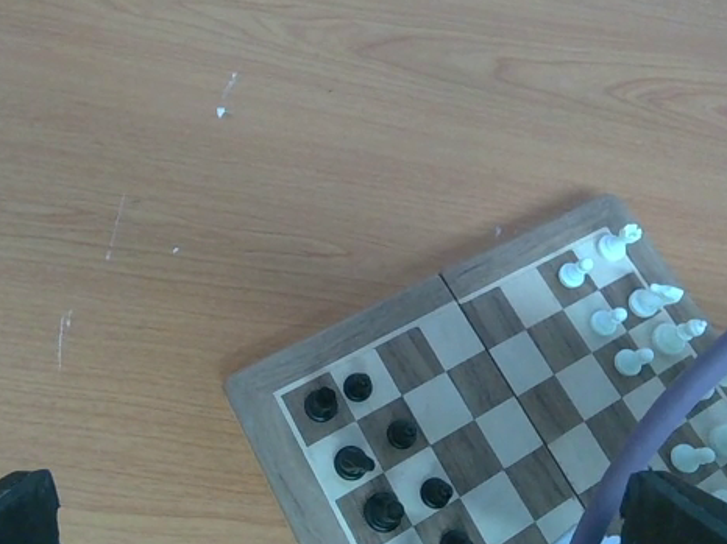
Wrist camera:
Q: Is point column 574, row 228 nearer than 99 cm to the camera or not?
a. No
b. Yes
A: b
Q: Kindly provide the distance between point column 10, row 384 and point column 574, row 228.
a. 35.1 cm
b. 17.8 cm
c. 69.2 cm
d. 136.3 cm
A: a
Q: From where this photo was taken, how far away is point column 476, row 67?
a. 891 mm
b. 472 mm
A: b
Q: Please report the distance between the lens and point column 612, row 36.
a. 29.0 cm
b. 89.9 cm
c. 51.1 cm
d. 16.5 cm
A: c
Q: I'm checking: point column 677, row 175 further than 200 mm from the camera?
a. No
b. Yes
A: b
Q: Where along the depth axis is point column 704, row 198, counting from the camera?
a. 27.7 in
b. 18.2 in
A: b
